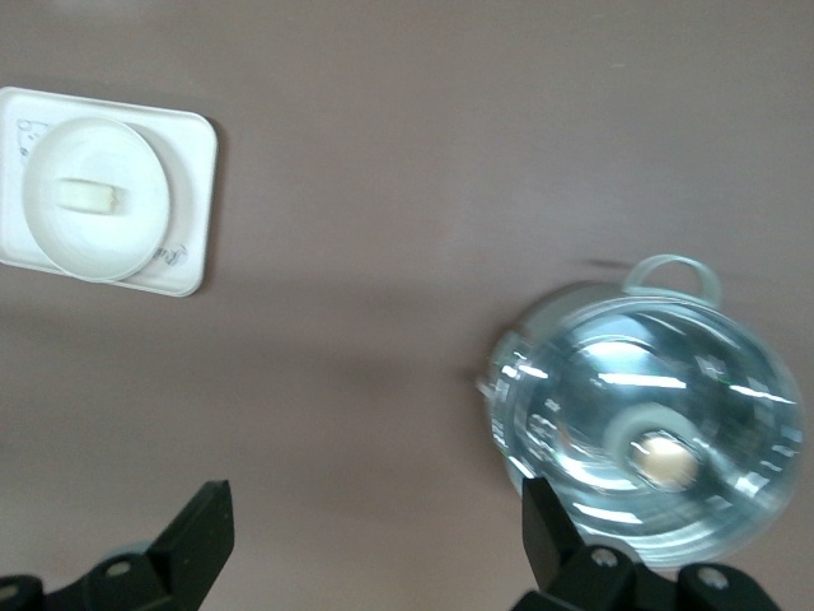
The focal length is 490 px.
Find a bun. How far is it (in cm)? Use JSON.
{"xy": [92, 196], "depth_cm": 60.6}
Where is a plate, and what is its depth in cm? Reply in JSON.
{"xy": [94, 247], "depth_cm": 61.6}
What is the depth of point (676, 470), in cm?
37.0
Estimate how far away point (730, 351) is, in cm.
42.7
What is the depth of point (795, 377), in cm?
51.8
